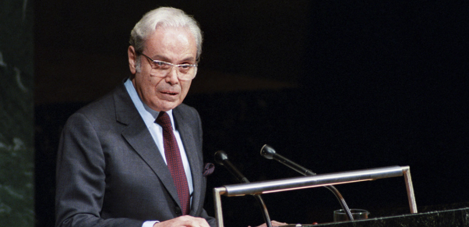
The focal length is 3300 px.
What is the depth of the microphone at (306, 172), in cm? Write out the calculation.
Edge pixels: (261, 149), (354, 217)
Actual size across the line of sight ≈ 27.5 cm
Apparent size = sqrt((354 - 261)^2 + (217 - 149)^2) = 115 px
Distance from the camera = focal length * actual size / apparent size = 3300 * 27.5 / 115 = 789.1 cm
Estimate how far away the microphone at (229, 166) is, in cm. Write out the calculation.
Edge pixels: (215, 152), (247, 183)
Actual size across the line of sight ≈ 10.6 cm
Apparent size = sqrt((247 - 215)^2 + (183 - 152)^2) = 45 px
Distance from the camera = focal length * actual size / apparent size = 3300 * 10.6 / 45 = 777.3 cm
